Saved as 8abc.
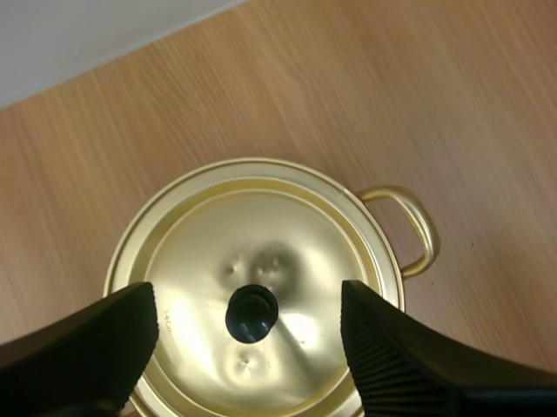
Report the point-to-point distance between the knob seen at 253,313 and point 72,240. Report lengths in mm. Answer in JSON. {"answer_mm": 185}
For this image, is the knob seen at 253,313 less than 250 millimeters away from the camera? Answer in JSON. {"answer": true}
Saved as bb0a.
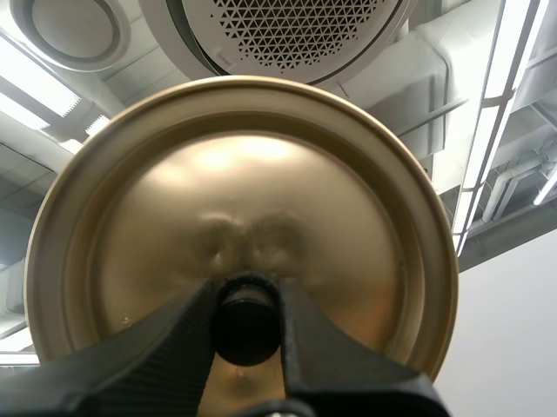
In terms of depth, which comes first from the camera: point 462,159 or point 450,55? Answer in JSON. {"answer": "point 450,55"}
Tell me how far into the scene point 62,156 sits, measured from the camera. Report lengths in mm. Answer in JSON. {"answer_mm": 2419}
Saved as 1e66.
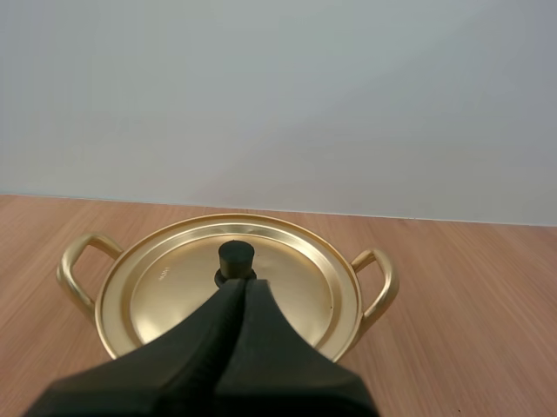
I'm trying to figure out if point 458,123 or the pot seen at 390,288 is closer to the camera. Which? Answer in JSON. {"answer": "pot seen at 390,288"}
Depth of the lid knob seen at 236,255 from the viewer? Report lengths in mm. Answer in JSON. {"answer_mm": 208}
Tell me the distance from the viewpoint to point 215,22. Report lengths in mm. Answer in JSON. {"answer_mm": 332}
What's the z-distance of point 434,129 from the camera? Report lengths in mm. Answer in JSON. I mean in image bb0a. {"answer_mm": 2701}
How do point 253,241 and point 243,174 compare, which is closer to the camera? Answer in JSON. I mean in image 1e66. {"answer": "point 253,241"}
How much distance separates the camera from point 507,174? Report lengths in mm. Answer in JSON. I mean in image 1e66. {"answer_mm": 436}
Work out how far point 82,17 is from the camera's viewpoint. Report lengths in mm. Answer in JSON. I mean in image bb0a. {"answer_mm": 1135}
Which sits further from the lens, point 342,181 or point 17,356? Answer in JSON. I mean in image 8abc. {"answer": "point 342,181"}
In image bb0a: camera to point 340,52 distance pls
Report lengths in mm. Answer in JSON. {"answer_mm": 1400}
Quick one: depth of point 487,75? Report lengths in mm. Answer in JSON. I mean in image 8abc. {"answer_mm": 272}
